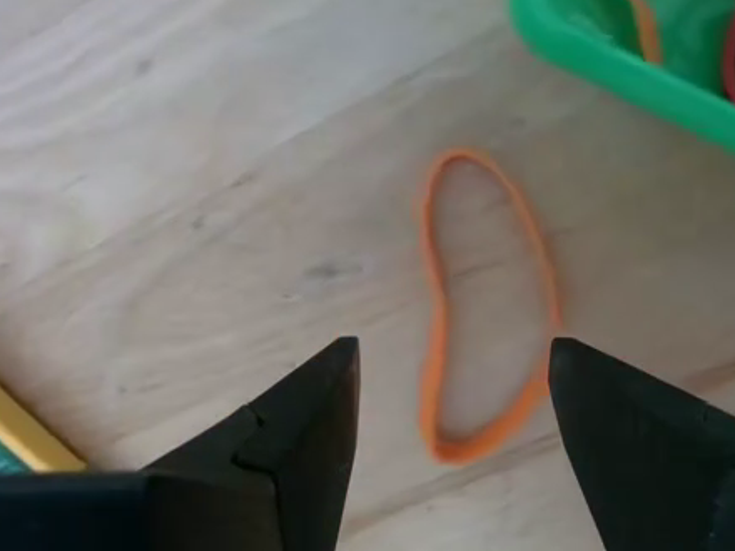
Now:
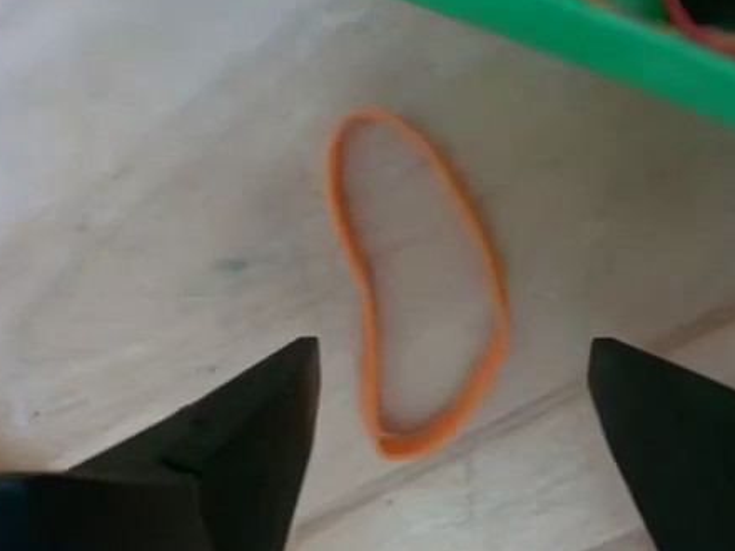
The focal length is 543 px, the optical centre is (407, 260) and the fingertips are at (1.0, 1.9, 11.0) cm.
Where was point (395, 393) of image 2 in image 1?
[452, 402]
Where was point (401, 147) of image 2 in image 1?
[489, 184]
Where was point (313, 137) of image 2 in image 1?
[413, 171]
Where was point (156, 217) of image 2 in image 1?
[264, 223]
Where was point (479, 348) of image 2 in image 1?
[531, 368]
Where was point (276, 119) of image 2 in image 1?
[384, 151]
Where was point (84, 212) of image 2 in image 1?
[202, 212]
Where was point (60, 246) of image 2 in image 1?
[176, 239]
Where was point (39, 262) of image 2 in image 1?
[154, 252]
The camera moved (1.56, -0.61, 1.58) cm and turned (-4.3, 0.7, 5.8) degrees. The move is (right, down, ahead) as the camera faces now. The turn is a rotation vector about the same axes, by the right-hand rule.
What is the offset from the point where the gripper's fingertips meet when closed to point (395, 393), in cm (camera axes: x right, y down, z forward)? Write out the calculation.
Same point in image 1: (452, 402)
Lens distortion: small
Without the rotation = (452, 402) rotated by (4.3, -0.7, -5.8) degrees = (456, 354)
Disparity in x = 456 - 395 = 61 px
Pixels from centre = 456 - 407 = 49 px
Depth = (focal length · move right - pixels from centre · move ahead) / disparity = (543 · 1.56 - 49 · 1.58) / 61 = (847.08 - 77.42) / 61 = 769.66 / 61 = 12.6 cm
Right of the camera = (x - centre x) · depth / focal length = (395 - 407) · 12.6 / 543 = -0.3 cm
Down from the camera = (y - centre y) · depth / focal length = (393 - 260) · 12.6 / 543 = 3.1 cm
From the fingertips = (right, down, depth) - fingertips = (-0.3, 3.1, 12.6) - (1.0, 1.9, 11.0) = (-1.3, 1.2, 1.6) cm
Would closing now pinch that exact spot? maybe
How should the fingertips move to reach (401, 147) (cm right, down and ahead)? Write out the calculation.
Same point in image 1: (489, 184)
Lens distortion: small
Without the rotation = (489, 184) rotated by (4.3, -0.7, -5.8) degrees = (473, 134)
Disparity in x = 473 - 401 = 72 px
Pixels from centre = 473 - 407 = 66 px
Depth = (focal length · move right - pixels from centre · move ahead) / disparity = (543 · 1.56 - 66 · 1.58) / 72 = (847.08 - 104.28) / 72 = 742.8 / 72 = 10.3 cm
Right of the camera = (x - centre x) · depth / focal length = (401 - 407) · 10.3 / 543 = -0.1 cm
Down from the camera = (y - centre y) · depth / focal length = (147 - 260) · 10.3 / 543 = -2.1 cm
From the fingertips = (right, down, depth) - fingertips = (-0.1, -2.1, 10.3) - (1.0, 1.9, 11.0) = (-1.1, -4.0, -0.7) cm
Would closing now pinch that exact spot? no
